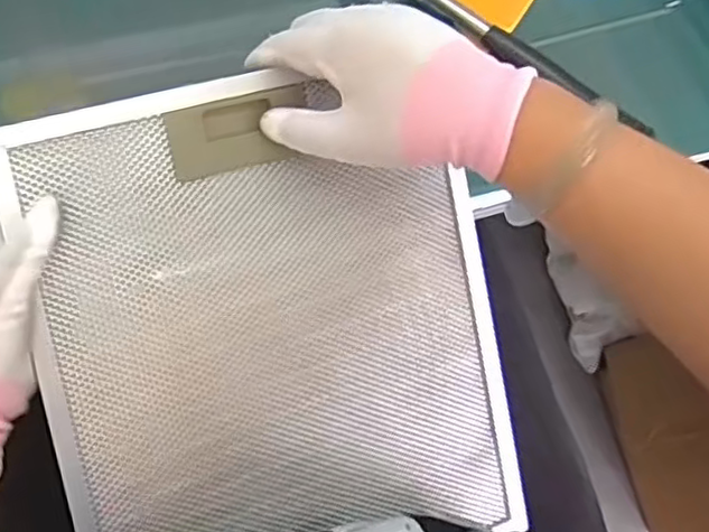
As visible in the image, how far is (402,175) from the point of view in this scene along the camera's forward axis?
0.456 meters

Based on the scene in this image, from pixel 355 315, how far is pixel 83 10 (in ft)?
2.438

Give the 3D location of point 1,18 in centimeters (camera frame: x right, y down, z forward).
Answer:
(-50.6, -35.2, 92.3)

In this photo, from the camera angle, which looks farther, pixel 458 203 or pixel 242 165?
pixel 458 203

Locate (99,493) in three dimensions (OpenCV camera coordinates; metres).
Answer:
(-0.143, 0.124, 0.396)

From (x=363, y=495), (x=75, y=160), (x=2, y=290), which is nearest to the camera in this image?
(x=2, y=290)

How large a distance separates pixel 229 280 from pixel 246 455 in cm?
11.3

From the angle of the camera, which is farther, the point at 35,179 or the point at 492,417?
the point at 492,417

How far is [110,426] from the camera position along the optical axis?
1.313ft

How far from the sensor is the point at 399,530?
35.1 cm

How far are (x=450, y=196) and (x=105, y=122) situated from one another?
22.4cm

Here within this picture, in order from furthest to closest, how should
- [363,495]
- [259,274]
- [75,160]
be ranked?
[363,495], [259,274], [75,160]

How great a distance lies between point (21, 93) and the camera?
35.21 inches

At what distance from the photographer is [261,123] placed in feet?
1.306

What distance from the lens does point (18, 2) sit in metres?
0.922

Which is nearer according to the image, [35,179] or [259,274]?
[35,179]

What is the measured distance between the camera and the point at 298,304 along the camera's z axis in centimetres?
46.8

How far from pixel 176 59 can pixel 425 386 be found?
0.724 meters

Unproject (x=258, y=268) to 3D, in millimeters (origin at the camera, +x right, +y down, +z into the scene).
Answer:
(-63, 0, 449)

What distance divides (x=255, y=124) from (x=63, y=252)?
12.9 cm

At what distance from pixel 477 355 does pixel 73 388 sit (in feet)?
0.850

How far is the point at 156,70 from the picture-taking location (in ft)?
3.387

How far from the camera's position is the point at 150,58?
1025 millimetres
